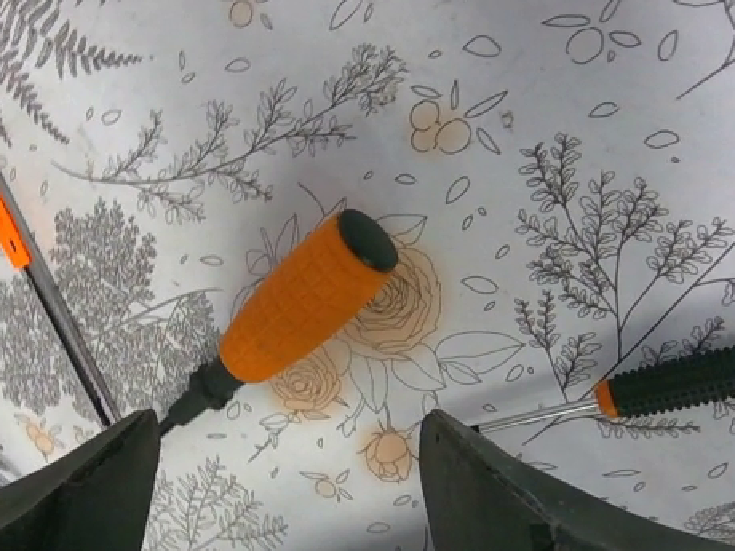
> To shift a zoomed-in viewing window from the black-handled screwdriver at 707,377 over to the orange-handled screwdriver at 302,297, would the window move right or left?
left
> Nudge the orange-handled screwdriver at 302,297 a little leftward in the picture: are the black-handled screwdriver at 707,377 and the orange-handled screwdriver at 302,297 then further apart or closer together?
further apart
